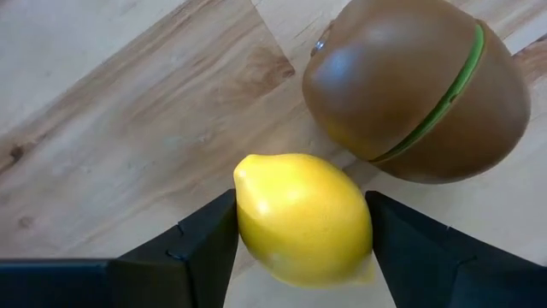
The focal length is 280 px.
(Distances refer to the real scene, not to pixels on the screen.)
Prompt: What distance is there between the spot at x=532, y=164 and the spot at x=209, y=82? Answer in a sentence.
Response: The straight-line distance between the spot at x=532, y=164 and the spot at x=209, y=82 is 151 mm.

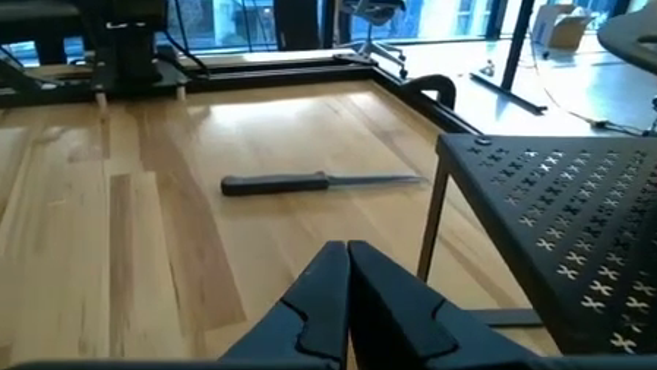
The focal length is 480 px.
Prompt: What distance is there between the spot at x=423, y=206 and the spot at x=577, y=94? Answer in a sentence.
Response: The straight-line distance between the spot at x=423, y=206 and the spot at x=577, y=94 is 3640 mm.

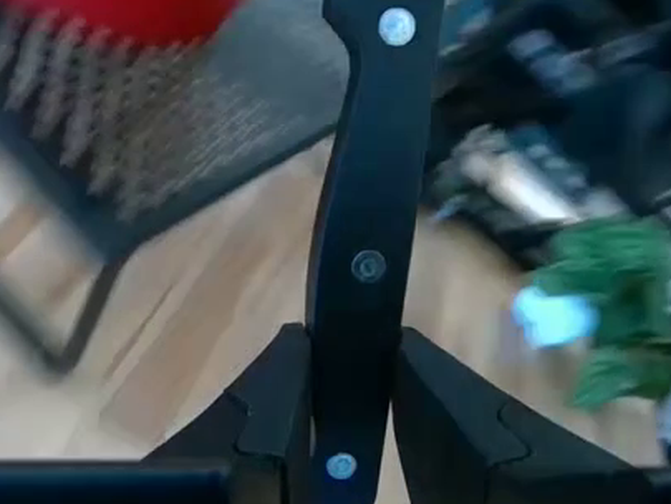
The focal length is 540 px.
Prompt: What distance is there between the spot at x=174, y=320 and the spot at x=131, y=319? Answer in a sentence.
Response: The straight-line distance between the spot at x=174, y=320 and the spot at x=131, y=319 is 28 mm.

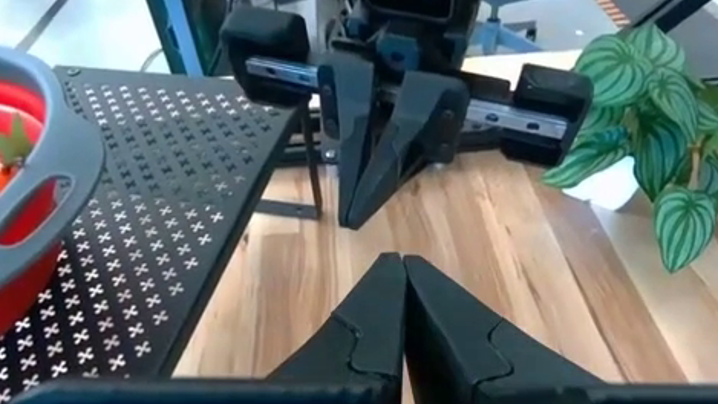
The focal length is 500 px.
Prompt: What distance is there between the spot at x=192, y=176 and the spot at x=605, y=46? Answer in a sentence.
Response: The straight-line distance between the spot at x=192, y=176 and the spot at x=605, y=46 is 312 mm.

